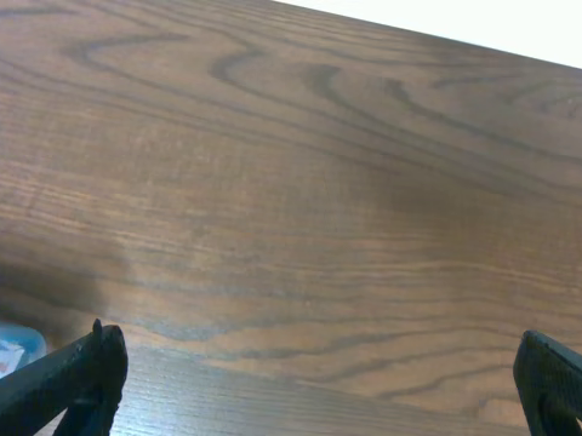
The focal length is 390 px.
1. Which of the spot at pixel (260, 363) and the spot at pixel (340, 87) is at the greater distance from the camera?
The spot at pixel (340, 87).
2. Tell me how far into the scene the spot at pixel (321, 259) sits, measured from the camera.
33.4 cm.
3. What is the Euclidean distance between the spot at pixel (260, 363) and the spot at pixel (163, 395)?
7.6 cm.
4. Looking at this photo, what's the depth of the spot at pixel (137, 219)?
34.2 cm.
